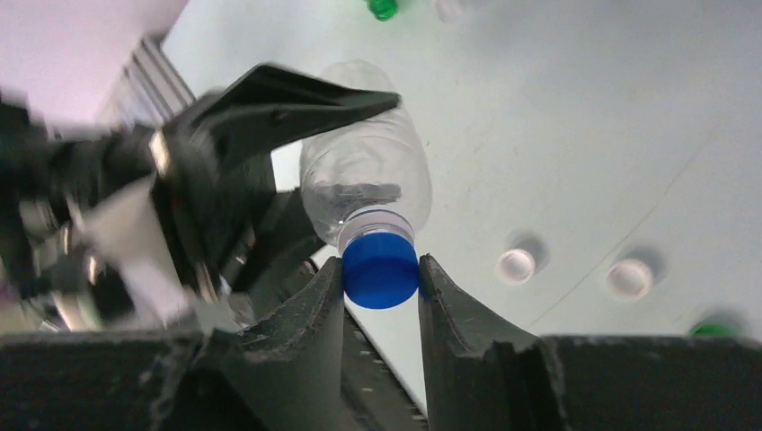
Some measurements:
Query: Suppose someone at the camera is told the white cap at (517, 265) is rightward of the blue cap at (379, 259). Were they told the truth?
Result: yes
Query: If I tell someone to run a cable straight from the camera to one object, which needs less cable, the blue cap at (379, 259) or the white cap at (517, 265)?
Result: the blue cap
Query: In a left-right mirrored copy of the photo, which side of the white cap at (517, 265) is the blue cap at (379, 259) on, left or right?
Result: right
